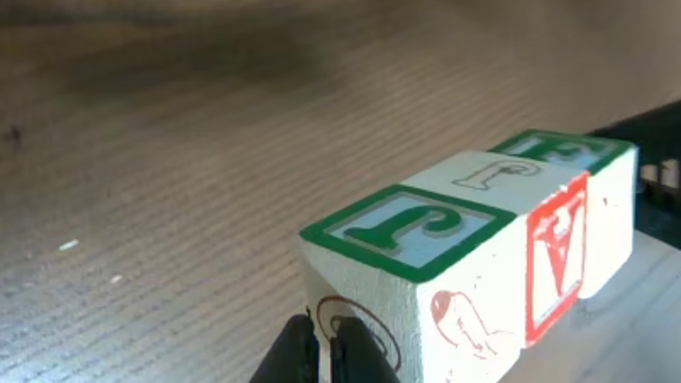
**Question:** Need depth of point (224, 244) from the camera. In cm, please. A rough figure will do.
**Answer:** 19 cm

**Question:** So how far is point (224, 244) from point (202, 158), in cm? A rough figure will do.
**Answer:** 3 cm

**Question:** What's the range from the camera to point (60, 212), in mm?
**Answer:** 161 mm

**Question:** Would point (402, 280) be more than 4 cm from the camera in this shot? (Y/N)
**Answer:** Y

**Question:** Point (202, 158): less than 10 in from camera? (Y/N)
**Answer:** Y

